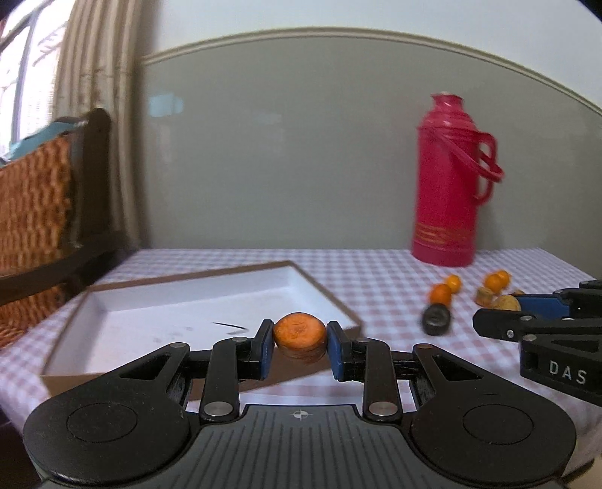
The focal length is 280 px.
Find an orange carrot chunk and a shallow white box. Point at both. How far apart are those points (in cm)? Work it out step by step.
Orange carrot chunk: at (300, 331), depth ≈ 14.0 cm
Shallow white box: at (180, 309), depth ≈ 37.7 cm
Offset in the image plane ≈ 17.7 cm
Depth offset = 37.7 − 14.0 = 23.7 cm
Straight-line distance = √(offset in the image plane² + depth offset²) = √(17.7² + 23.7²) = 29.6 cm
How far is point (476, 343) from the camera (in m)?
0.284
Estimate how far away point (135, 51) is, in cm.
55.2
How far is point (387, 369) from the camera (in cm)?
8.1
